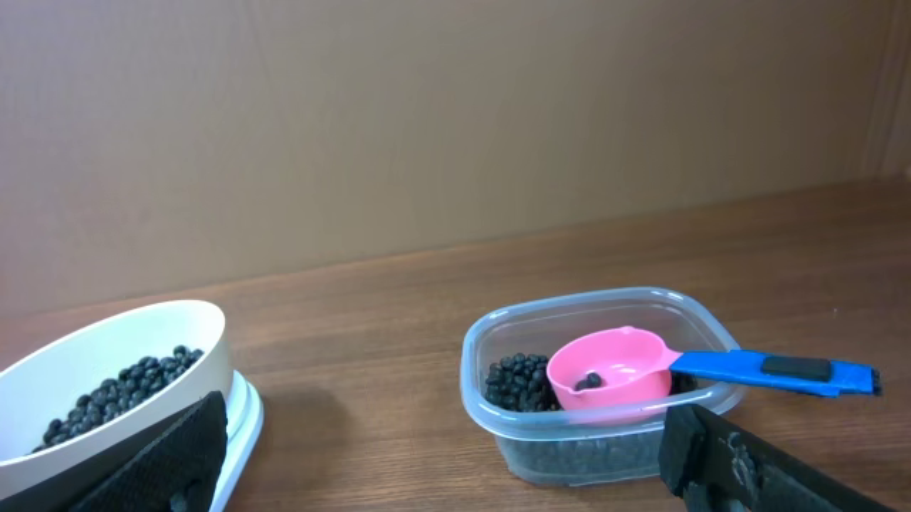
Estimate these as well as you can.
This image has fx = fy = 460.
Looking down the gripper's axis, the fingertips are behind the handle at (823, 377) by 4 in.
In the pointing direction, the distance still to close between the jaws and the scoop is 7 in.
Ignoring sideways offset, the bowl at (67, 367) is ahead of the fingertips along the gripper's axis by 8 in.
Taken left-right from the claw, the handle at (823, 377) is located 7 in to the right.
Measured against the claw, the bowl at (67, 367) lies left.
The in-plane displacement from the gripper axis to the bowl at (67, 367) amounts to 12 in to the left and 6 in down.
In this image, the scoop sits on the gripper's right.
